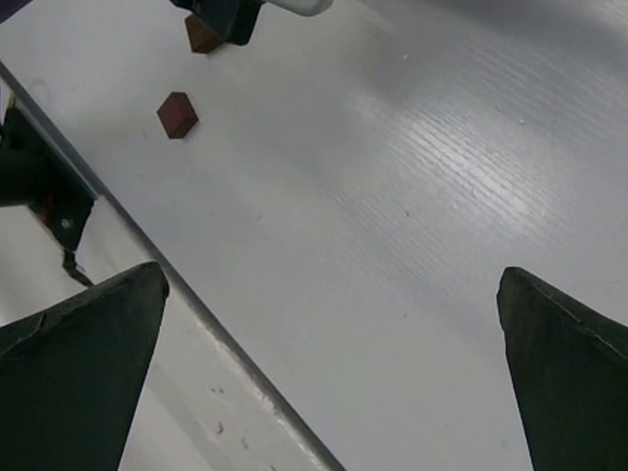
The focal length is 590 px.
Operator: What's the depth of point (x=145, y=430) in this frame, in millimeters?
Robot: I'd say 637 millimeters.
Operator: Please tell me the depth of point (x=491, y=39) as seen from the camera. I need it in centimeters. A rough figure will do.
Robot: Somewhere near 33 centimeters.
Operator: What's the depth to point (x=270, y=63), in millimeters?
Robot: That's 440 millimeters.
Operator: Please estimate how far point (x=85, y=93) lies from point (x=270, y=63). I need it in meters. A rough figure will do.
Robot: They're about 0.27 meters apart.
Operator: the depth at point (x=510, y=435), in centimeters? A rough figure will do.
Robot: I'd estimate 35 centimeters.
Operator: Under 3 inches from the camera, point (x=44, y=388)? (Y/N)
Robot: N
